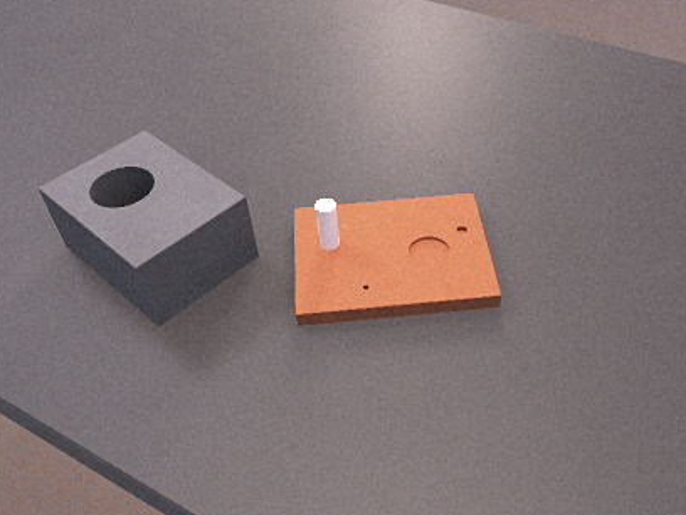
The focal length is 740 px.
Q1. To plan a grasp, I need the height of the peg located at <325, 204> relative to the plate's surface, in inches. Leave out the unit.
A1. 1.5

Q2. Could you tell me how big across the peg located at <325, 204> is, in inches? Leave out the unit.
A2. 0.6

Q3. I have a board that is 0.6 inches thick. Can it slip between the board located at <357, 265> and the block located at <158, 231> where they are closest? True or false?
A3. True.

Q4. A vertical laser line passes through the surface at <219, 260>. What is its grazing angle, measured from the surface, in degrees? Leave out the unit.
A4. 0

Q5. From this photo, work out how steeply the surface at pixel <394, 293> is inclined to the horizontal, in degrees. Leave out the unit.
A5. 0

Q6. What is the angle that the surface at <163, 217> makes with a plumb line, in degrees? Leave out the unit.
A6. 90

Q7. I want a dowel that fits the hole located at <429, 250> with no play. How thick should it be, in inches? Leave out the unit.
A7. 1.2

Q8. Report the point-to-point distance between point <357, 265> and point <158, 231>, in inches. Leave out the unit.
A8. 5.5

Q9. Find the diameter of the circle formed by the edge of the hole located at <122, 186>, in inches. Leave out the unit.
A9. 1.8

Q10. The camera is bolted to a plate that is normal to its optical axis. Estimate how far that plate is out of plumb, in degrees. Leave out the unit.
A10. 45

